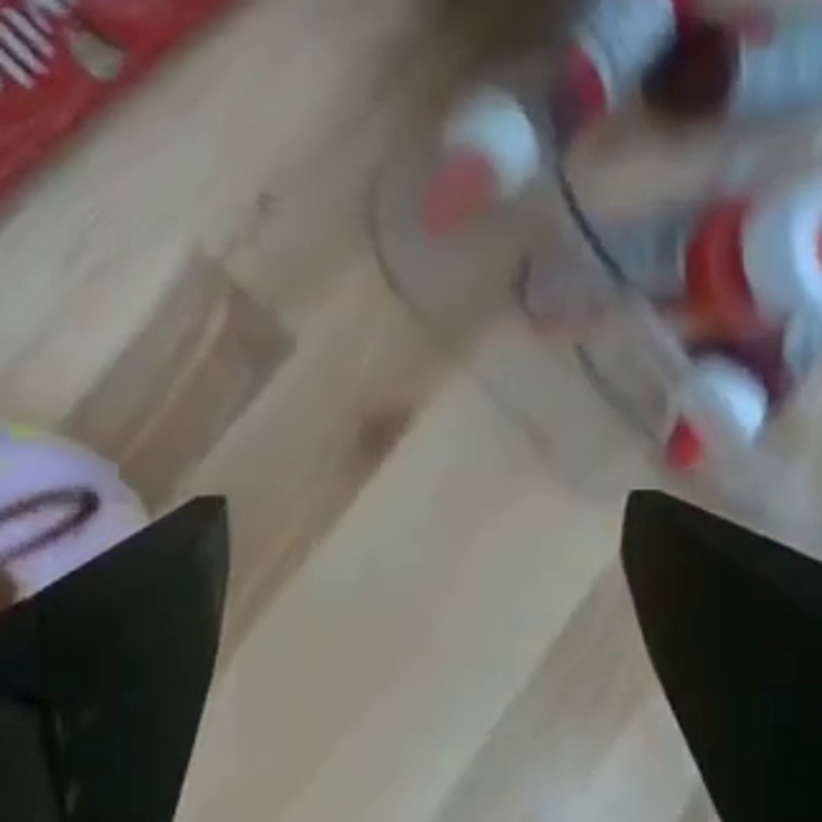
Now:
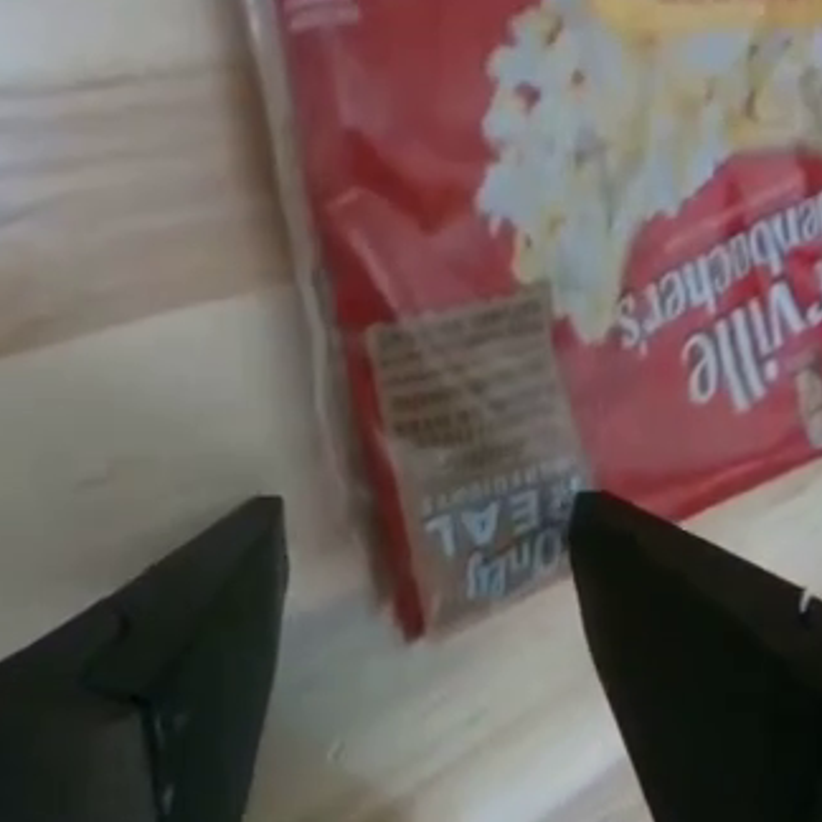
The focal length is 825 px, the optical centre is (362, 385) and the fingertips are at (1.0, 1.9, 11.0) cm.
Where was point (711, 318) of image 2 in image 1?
out of view
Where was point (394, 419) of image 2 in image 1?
out of view
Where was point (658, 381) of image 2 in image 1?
out of view
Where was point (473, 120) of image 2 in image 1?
out of view
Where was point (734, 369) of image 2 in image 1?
[11, 61]
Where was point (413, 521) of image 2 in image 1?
out of view
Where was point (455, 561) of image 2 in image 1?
out of view
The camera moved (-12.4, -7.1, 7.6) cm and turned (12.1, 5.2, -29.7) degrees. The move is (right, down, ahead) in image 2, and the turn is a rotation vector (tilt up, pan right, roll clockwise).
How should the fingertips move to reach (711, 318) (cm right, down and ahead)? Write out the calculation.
Match in image 1: out of view, so can't triangulate
Depth by eye ≈ 12.9 cm
Right of the camera = (x − centre x) × depth / focal length = (711 − 362) × 12.9 / 825 = 5.5 cm
Down from the camera = (y − centre y) × depth / focal length = (318 − 385) × 12.9 / 825 = -1.0 cm
Offset = (right, down, depth) − fingertips = (5.5, -1.0, 12.9) − (1.0, 1.9, 11.0) = (4.5, -2.9, 1.9) cm
Is that point where the fingertips would close? no
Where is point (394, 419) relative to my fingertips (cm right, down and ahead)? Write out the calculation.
Match in image 1: out of view, so can't triangulate
Depth by eye ≈ 10.9 cm
Right of the camera = (x − centre x) × depth / focal length = (394 − 362) × 10.9 / 825 = 0.4 cm
Down from the camera = (y − centre y) × depth / focal length = (419 − 385) × 10.9 / 825 = 0.4 cm
Offset = (right, down, depth) − fingertips = (0.4, 0.4, 10.9) − (1.0, 1.9, 11.0) = (-0.6, -1.5, -0.1) cm
Is that point where the fingertips would close? maybe
